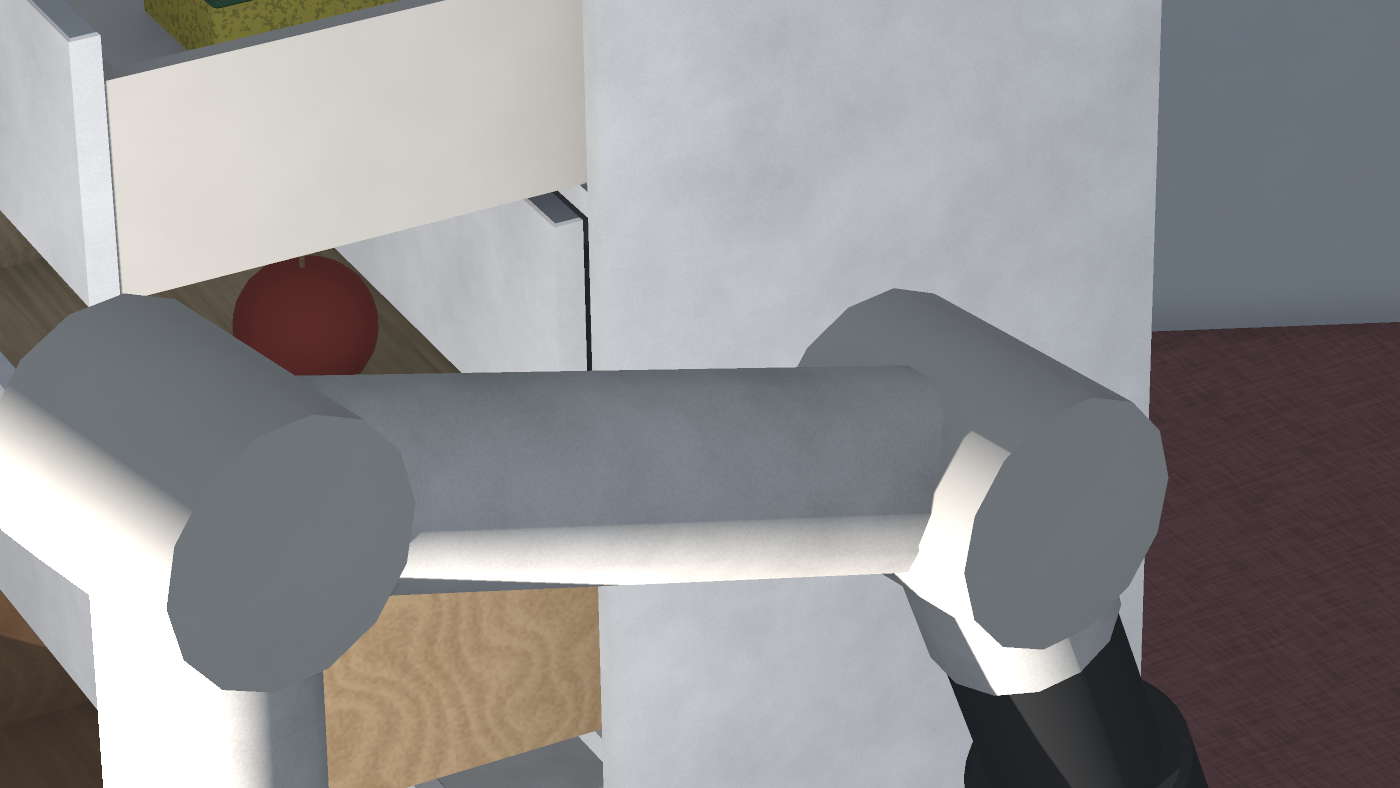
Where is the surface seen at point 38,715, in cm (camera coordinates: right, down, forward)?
(-31.6, 15.4, 261.5)

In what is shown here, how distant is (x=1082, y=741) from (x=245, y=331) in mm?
830

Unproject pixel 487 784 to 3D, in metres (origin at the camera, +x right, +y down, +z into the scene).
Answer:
(-0.091, 0.167, 2.341)

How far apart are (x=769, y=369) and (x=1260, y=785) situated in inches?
91.42

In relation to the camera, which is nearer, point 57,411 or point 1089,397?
point 57,411

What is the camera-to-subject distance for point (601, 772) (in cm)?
234.8

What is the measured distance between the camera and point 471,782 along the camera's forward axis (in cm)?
234.2

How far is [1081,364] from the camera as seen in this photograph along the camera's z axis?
217.2 centimetres

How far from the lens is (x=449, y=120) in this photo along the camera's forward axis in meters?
1.999

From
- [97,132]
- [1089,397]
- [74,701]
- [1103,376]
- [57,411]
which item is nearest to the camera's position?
[57,411]

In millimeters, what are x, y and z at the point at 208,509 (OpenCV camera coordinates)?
(-121, 29, 1349)

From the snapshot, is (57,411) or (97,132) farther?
(97,132)

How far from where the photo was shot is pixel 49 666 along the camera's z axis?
2.606m

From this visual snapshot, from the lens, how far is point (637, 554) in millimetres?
1455

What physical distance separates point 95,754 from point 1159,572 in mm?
1564

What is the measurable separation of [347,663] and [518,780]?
0.271 m

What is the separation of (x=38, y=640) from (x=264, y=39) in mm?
710

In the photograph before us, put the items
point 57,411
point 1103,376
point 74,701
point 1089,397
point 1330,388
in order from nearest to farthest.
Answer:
point 57,411 < point 1089,397 < point 1103,376 < point 74,701 < point 1330,388

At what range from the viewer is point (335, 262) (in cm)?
238.0

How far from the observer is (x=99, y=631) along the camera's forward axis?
1408mm

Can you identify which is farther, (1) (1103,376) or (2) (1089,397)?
(1) (1103,376)

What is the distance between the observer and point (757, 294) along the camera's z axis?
2.079 m

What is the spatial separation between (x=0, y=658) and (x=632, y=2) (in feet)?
2.376
